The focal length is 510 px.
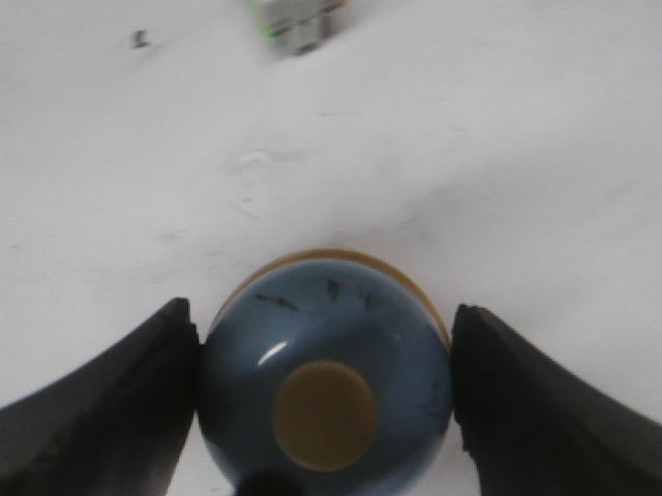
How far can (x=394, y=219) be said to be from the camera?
0.641 ft

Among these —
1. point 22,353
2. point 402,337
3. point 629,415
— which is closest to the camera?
point 629,415

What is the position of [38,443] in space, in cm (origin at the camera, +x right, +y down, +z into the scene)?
(-3.7, 2.8, 6.5)

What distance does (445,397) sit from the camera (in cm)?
10.9

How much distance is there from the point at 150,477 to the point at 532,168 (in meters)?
0.166

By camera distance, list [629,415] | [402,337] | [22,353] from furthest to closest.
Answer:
[22,353], [402,337], [629,415]

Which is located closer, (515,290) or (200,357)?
(200,357)

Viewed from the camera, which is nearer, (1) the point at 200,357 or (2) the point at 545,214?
(1) the point at 200,357

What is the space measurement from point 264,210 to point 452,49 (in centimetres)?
9.9

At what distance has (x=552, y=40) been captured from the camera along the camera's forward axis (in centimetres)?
20.4

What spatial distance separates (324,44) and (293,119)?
0.033 metres

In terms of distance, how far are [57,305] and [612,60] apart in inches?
9.23

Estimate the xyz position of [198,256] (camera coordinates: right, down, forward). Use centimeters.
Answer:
(-5.1, 1.2, 19.4)

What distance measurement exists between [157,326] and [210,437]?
2.6 cm

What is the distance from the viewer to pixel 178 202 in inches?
7.72

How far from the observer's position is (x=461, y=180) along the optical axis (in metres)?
0.197

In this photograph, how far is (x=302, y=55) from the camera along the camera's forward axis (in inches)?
7.99

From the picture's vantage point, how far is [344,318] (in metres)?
0.100

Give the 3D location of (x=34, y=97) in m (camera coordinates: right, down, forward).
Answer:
(-0.117, -0.050, 0.201)

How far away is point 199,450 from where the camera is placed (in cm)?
18.5

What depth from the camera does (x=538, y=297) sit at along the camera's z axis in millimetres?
191

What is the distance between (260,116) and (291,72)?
0.022 metres
